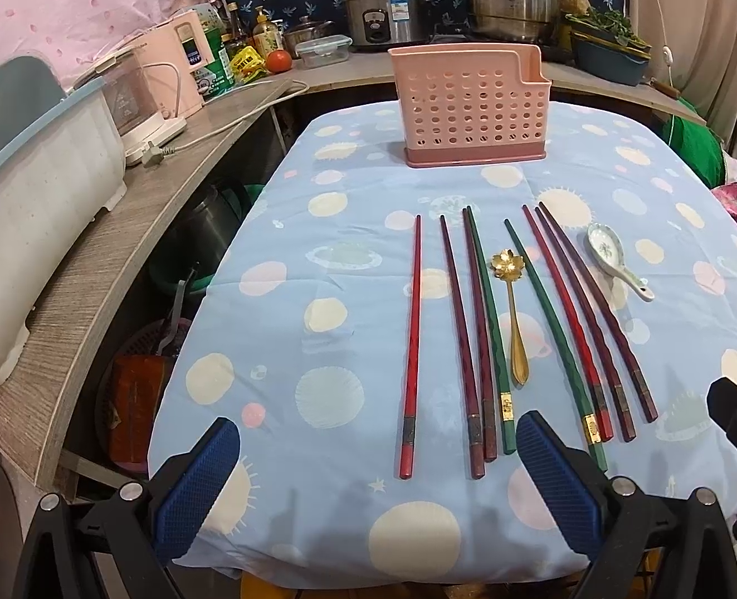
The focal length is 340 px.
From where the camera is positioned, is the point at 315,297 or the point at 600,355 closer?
the point at 600,355

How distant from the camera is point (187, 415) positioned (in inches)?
9.26

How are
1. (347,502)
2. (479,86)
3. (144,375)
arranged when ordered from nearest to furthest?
(347,502) → (479,86) → (144,375)

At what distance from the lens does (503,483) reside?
0.171 m

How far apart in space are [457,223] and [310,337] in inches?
6.99

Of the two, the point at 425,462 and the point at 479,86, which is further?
the point at 479,86

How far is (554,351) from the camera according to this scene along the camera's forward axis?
0.219 metres

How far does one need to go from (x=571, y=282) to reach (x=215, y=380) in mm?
305

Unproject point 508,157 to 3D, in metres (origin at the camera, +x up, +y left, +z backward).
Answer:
(0.180, -0.175, -0.381)

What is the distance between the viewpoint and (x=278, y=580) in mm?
181

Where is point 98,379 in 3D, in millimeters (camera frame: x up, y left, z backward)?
(-147, 530, -504)

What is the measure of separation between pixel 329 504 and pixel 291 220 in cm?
29.1

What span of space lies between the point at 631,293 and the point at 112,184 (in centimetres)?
60.9

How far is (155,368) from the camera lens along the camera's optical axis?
1.365ft

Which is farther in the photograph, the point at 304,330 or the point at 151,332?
the point at 151,332

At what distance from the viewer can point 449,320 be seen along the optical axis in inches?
9.93

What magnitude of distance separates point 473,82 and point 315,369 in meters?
0.334

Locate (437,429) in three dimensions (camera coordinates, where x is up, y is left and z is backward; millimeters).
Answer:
(-82, -43, -202)

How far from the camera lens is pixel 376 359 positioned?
9.54 inches

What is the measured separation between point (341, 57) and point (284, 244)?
2.405ft

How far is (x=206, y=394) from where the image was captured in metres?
0.245

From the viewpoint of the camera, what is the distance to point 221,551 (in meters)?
0.176

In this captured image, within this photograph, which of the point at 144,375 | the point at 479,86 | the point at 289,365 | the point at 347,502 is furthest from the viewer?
the point at 144,375
